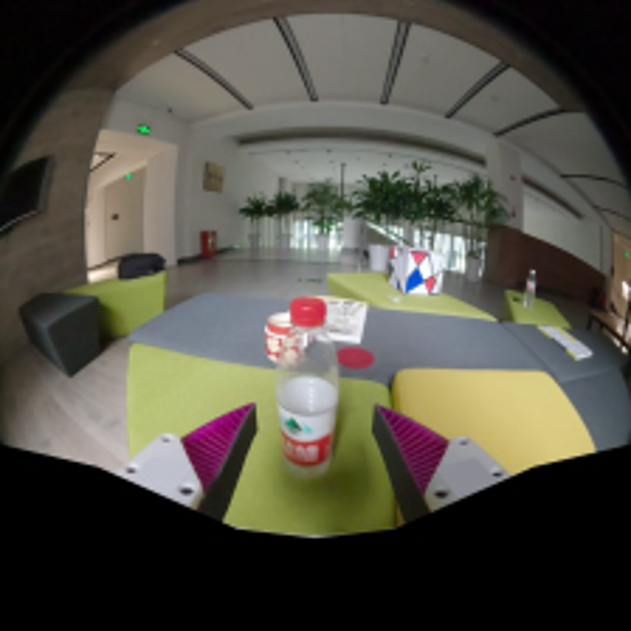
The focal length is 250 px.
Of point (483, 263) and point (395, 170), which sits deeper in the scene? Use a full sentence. In terms of distance to the camera, between point (483, 263) and point (395, 170) the larger belongs to point (395, 170).
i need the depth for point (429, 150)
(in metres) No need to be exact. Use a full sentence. Point (429, 150) has a depth from the camera of 4.5 m.
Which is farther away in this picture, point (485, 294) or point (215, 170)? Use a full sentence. Checking point (485, 294) against point (215, 170), the farther from the camera turns out to be point (215, 170).
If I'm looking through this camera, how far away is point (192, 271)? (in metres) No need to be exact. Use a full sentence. In camera coordinates, point (192, 271) has a depth of 3.7 m.
